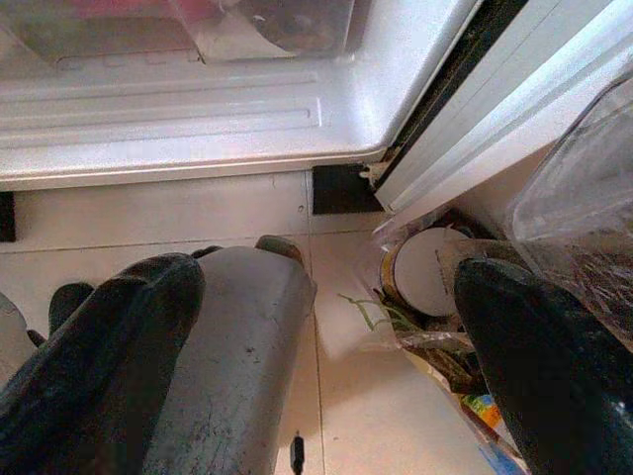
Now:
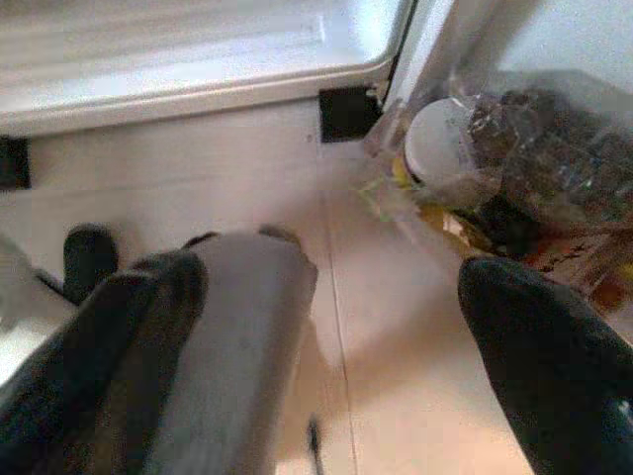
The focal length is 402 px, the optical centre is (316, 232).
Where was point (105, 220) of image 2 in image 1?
[91, 275]
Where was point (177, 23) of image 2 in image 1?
[175, 100]
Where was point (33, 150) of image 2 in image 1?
[19, 205]
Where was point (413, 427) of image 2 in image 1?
out of view
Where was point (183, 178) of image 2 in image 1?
[172, 241]
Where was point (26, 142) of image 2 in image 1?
[13, 196]
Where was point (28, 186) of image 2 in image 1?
[14, 240]
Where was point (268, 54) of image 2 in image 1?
[264, 134]
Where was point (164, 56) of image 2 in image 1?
[160, 129]
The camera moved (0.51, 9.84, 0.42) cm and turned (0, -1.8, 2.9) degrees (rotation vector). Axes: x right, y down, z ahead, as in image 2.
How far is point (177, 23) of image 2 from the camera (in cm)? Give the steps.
Match in image 1: (175, 100)
Lens distortion: small
Corrected for the turn = (175, 100) rotated by (0, 1.8, -2.9) degrees = (183, 108)
Disparity in y = 108 − 23 = 85 px
Pixels from centre = 108 − 232 = -124 px
Depth = (focal length × move down − pixels from centre × move ahead) / disparity = (402 × 9.84 − (-124) × 0.42) / 85 = (3955.68 − (-52.08)) / 85 = 4007.76 / 85 = 47.2 cm
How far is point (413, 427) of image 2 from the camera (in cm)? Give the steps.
Match in image 1: out of view, so can't triangulate
Depth by eye ≈ 54.5 cm
